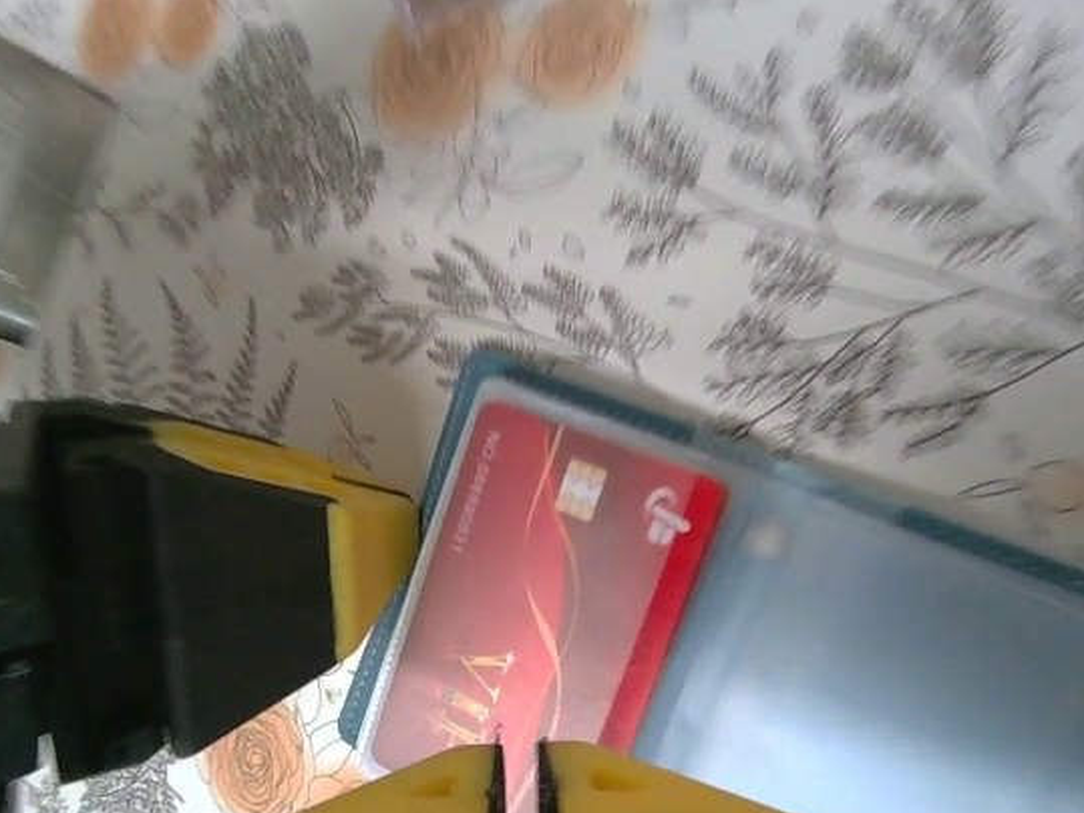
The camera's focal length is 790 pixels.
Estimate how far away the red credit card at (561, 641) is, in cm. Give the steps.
Actual size ≈ 5.4 cm
Edge pixels: (420, 587), (655, 677)
Size in the image = sqrt((655 - 420)^2 + (677 - 587)^2) = 252 px
Depth = focal length * actual size / size in the image = 790 * 5.4 / 252 = 16.9 cm
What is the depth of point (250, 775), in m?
0.22
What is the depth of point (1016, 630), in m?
0.13
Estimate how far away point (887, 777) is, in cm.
14.2
